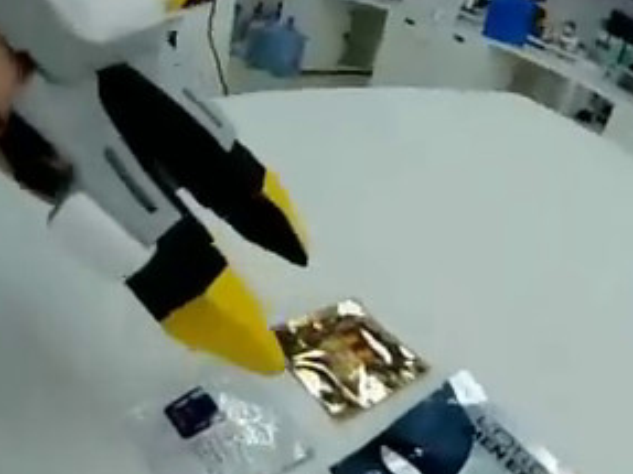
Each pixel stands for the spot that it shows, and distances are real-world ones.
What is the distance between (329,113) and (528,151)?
0.284 meters

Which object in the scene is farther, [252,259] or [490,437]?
[252,259]

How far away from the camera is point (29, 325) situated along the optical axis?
0.697ft

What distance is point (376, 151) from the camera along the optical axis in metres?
0.477

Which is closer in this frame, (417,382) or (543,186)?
(417,382)

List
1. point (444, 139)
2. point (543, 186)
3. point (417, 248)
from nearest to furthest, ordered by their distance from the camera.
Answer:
point (417, 248) < point (543, 186) < point (444, 139)

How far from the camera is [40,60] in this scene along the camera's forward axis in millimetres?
110

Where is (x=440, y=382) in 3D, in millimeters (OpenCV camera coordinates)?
(63, 73, 222)

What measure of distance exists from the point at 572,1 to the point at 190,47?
15.299ft

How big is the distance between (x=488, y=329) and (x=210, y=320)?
0.182 m

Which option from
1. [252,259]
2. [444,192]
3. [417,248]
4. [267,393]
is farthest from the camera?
[444,192]

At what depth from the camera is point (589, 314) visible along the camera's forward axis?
0.298 m

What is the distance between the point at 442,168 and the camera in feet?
1.541

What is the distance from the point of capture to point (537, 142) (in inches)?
26.11

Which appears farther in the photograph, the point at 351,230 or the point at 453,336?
the point at 351,230

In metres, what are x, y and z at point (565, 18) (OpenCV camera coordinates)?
(2.814, -2.678, 4.416)

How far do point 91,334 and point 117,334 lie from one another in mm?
15

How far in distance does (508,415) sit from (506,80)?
2872 mm

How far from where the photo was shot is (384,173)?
43.0 centimetres

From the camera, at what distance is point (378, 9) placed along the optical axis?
11.335 feet

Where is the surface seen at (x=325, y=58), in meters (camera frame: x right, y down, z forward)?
(0.063, -1.504, 3.679)

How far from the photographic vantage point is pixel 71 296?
0.236 m

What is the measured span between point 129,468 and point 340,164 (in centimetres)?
33.1
